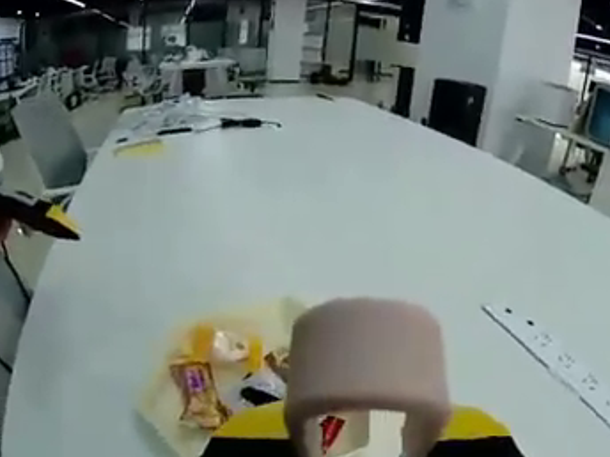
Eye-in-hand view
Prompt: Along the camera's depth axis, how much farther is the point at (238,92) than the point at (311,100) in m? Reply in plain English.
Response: How much farther the point at (238,92) is than the point at (311,100) from the camera: 3.88 m.

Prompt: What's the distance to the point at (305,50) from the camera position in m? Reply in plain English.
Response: The point at (305,50) appears at a camera distance of 6.33 m.

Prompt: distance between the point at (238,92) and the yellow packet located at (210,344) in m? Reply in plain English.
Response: In the real scene, the point at (238,92) and the yellow packet located at (210,344) are separated by 5.94 m, point to point.

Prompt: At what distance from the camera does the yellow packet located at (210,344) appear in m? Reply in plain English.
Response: The yellow packet located at (210,344) has a depth from the camera of 0.35 m.

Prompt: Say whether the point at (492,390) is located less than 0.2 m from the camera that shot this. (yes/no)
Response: No.

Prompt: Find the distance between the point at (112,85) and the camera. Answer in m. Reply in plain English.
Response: The photo places the point at (112,85) at a depth of 6.31 m.

